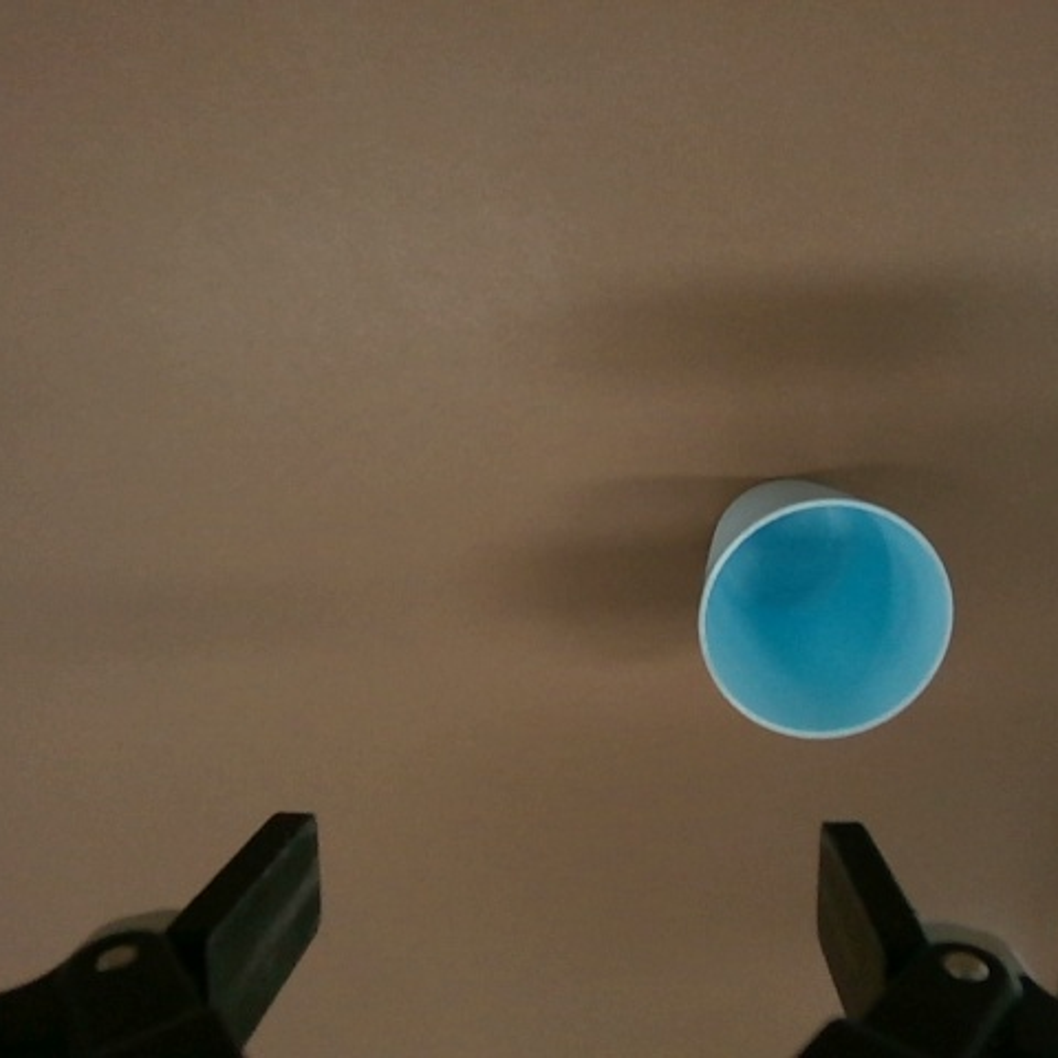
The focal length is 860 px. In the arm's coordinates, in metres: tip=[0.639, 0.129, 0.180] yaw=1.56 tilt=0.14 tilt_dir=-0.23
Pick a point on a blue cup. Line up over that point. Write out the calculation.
Blue cup: at (825, 600)
Going straight down, the gripper lands at: (612, 589)
Gap right in the image ≈ 0.083 m
Gap up in the image ≈ -0.003 m
Image right, in the arm's axes = (cos(yaw), sin(yaw)) = (cos(1.56), sin(1.56)) = (0.011, 1.000)
Image up, in the arm's axes = (-sin(yaw), cos(yaw)) = (-1.000, 0.011)
Move = gap right × image right + gap up × image up = 0.083 × (0.011, 1.000) + (-0.003) × (-1.000, 0.011) = (0.004, 0.083) m
New position = tip + move = (0.639, 0.129) + (0.004, 0.083) = (0.643, 0.212) m
Distance to move = √(0.004² + 0.083²) = 0.083 m
Lined up to begin with (within 0.02 m)? 0.083 ≥ 0.02, so no
